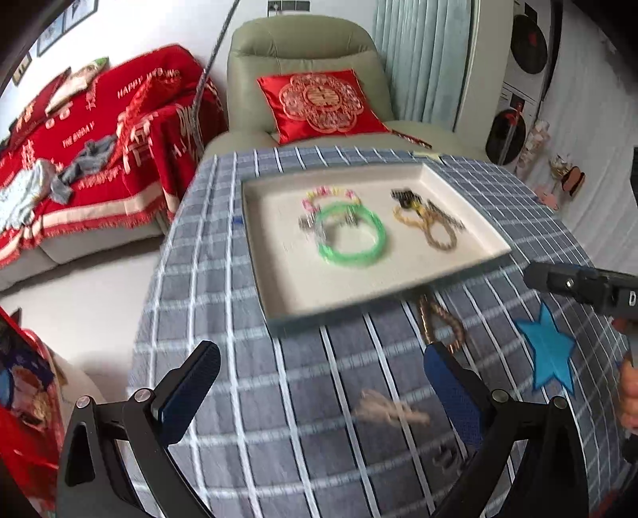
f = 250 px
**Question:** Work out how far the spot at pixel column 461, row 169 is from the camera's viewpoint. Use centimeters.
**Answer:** 44.1 centimeters

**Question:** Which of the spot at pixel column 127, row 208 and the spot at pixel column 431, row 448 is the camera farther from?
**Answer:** the spot at pixel column 127, row 208

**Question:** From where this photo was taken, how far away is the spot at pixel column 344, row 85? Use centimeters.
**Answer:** 76.9 centimeters

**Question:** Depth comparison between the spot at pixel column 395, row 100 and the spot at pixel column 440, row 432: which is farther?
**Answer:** the spot at pixel column 395, row 100

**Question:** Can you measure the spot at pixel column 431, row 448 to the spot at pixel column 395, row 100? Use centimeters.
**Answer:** 145.2 centimeters

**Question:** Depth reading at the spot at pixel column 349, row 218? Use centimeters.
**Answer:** 28.3 centimeters

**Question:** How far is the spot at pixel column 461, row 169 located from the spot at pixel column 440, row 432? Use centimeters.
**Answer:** 50.6 centimeters

